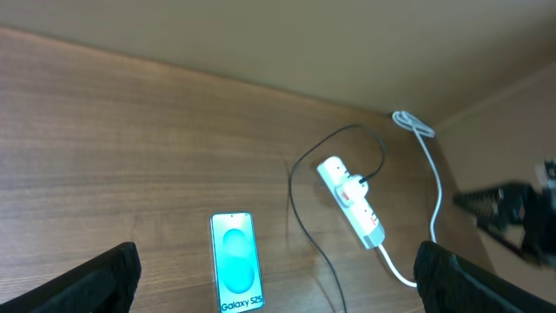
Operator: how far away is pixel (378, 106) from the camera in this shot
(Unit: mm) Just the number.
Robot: 823
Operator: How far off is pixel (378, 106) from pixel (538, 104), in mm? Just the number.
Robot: 411
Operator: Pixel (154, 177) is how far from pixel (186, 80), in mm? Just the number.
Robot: 208
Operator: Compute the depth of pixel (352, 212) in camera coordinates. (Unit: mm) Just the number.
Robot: 587
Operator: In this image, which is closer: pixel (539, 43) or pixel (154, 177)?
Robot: pixel (154, 177)
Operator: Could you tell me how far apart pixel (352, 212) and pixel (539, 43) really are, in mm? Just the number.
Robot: 610
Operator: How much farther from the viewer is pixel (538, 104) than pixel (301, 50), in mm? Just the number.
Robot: 184
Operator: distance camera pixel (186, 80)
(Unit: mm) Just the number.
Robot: 535
